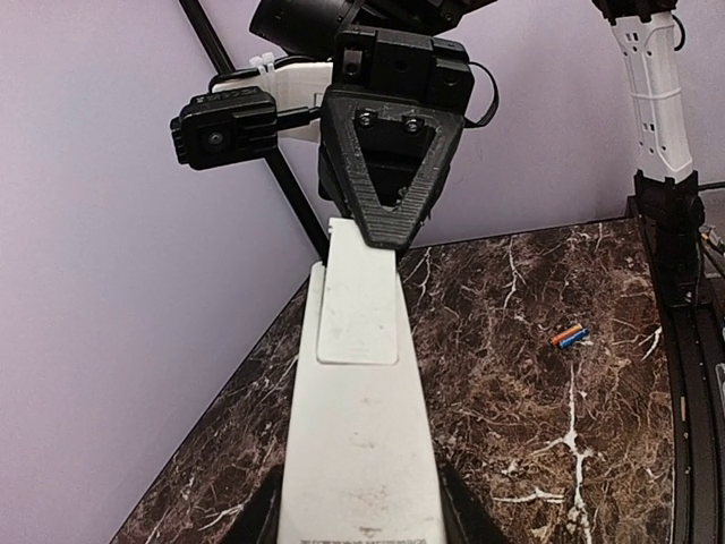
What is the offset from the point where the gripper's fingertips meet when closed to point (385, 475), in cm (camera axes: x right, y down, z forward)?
(0.5, -1.0, -1.5)

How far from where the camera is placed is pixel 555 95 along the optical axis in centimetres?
56.3

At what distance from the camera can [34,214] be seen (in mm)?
466

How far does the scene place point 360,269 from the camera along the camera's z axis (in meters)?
0.14

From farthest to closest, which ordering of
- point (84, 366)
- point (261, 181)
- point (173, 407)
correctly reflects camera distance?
point (261, 181)
point (173, 407)
point (84, 366)

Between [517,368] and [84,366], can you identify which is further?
[84,366]

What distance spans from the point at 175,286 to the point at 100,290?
0.490 feet

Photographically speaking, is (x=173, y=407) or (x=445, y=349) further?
(x=173, y=407)

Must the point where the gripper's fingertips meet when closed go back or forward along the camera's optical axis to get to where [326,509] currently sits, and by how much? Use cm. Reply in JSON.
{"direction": "back", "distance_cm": 2.3}

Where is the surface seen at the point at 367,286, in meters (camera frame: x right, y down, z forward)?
(0.005, 0.004, 0.130)

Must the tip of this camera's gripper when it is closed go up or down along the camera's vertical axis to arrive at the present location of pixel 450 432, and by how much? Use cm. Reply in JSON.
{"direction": "down", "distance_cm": 12.9}

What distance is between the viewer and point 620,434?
30.2 centimetres

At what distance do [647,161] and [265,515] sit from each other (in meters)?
0.50

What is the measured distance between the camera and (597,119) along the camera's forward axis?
0.55 m

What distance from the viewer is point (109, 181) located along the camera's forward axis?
22.80 inches

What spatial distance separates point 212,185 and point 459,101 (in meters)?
0.70

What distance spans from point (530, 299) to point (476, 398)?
0.18 metres

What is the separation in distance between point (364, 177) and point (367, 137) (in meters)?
0.03

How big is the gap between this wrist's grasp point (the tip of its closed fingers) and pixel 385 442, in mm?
17

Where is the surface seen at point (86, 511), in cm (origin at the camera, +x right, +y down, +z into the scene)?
(-44.1, 39.3, 45.1)

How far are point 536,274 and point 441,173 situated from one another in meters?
0.48

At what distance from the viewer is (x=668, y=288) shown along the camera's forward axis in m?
0.39

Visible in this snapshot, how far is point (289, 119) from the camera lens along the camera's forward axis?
0.19 meters

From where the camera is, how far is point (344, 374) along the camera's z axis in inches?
4.11

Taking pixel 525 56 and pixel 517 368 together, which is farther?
pixel 525 56

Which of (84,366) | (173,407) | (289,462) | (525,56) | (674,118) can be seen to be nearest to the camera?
(289,462)

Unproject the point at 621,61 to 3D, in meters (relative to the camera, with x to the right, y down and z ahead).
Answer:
(0.443, -0.350, 0.469)
